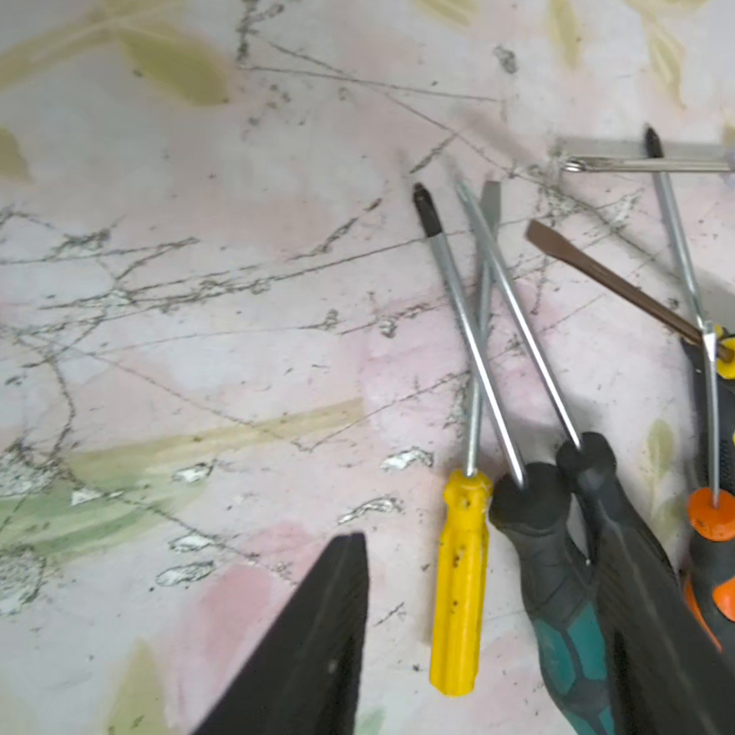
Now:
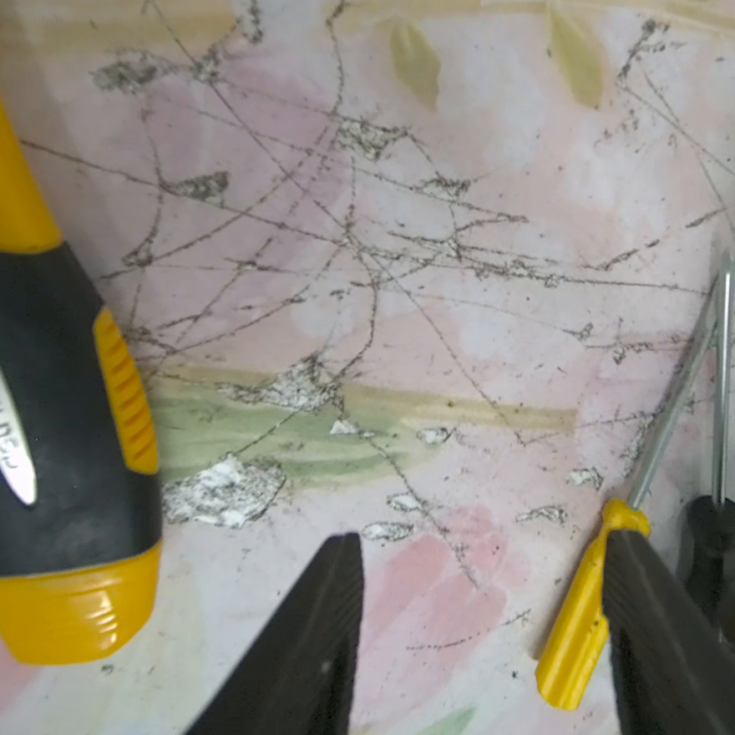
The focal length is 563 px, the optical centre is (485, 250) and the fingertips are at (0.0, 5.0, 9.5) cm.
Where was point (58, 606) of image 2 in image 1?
out of view
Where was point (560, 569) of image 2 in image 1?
[422, 555]
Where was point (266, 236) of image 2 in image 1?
out of view
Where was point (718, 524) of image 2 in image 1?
[568, 466]
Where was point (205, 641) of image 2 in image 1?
[33, 716]
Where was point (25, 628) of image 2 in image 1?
out of view
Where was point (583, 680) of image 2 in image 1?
[466, 661]
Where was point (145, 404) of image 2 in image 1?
out of view
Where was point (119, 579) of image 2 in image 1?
out of view
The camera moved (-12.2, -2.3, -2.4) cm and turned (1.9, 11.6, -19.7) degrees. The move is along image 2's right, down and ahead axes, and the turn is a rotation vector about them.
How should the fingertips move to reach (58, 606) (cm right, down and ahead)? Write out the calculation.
Same point in image 1: out of view, so can't triangulate
Depth ≈ 11.1 cm
Right of the camera ≈ -8.4 cm
Down from the camera ≈ 6.6 cm
From the fingertips = (right, down, depth) − fingertips = (-8.4, 6.6, 11.1) − (0.0, 5.0, 9.5) = (-8.4, 1.6, 1.6) cm
Is that point where the fingertips would close? no
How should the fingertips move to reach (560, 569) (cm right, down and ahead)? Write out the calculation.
Same point in image 1: (422, 555)
Lens distortion: small
Corrected for the turn = (422, 555) rotated by (-1.9, -11.6, 19.7) degrees = (189, 537)
Disparity in x = 189 − 560 = -371 px
Pixels from centre = 189 − 485 = -296 px
Depth = (focal length × move right − pixels from centre × move ahead) / disparity = (563 × (-12.2) − (-296) × (-2.4)) / (-371) = (-6868.6 − 710.4) / (-371) = -7579 / (-371) = 20.4 cm
Right of the camera ≈ 2.7 cm
Down from the camera ≈ 10.8 cm
From the fingertips = (right, down, depth) − fingertips = (2.7, 10.8, 20.4) − (0.0, 5.0, 9.5) = (2.7, 5.8, 10.9) cm
Is that point where the fingertips would close? no
